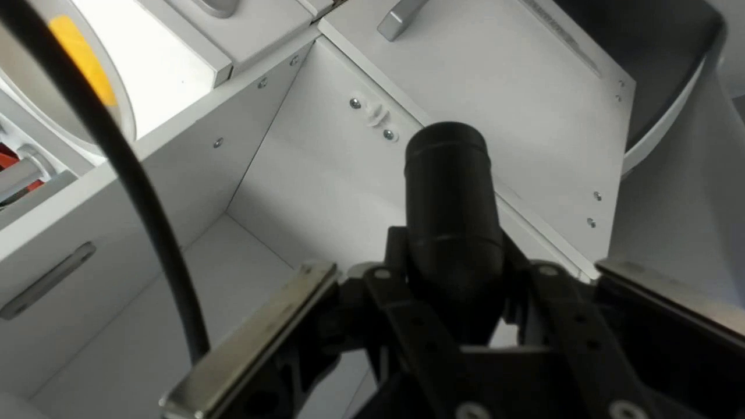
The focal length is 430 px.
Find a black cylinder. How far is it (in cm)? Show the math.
Position in the image: (454, 228)
Opposite edges: (408, 234), (502, 232)
Apparent size = √((502 - 408)² + (234 - 232)²) = 94 px
Actual size ≈ 3.3 cm
Depth = focal length · actual size / apparent size = 430 · 3.3 / 94 = 15.1 cm
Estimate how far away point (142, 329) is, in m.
0.394
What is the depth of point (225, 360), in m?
0.093
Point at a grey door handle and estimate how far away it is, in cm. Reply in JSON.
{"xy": [399, 18], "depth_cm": 28.2}
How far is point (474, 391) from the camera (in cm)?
7.5
